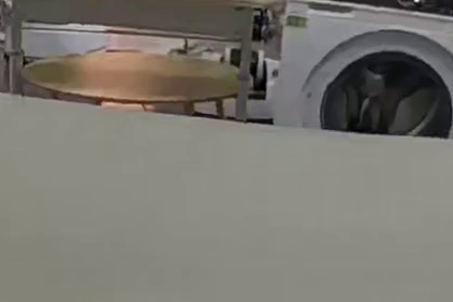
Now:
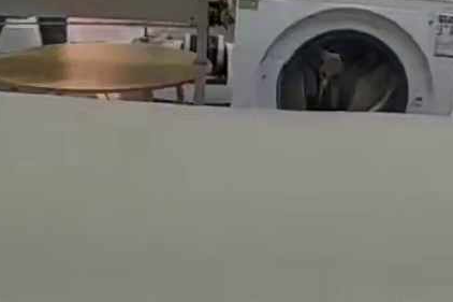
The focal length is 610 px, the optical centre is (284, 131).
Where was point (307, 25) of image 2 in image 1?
[354, 45]
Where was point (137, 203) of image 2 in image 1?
[196, 222]
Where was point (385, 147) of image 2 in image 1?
[425, 171]
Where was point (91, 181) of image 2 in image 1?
[147, 196]
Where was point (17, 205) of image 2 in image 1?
[73, 219]
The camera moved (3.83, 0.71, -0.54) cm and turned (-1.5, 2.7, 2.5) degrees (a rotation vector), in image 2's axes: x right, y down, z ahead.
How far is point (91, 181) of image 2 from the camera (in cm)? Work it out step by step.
Match in image 1: (147, 196)
Lens distortion: too large to triangulate
Depth ≈ 68.1 cm
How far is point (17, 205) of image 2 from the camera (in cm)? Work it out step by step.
Match in image 1: (73, 219)
Lens distortion: too large to triangulate
Depth ≈ 59.4 cm
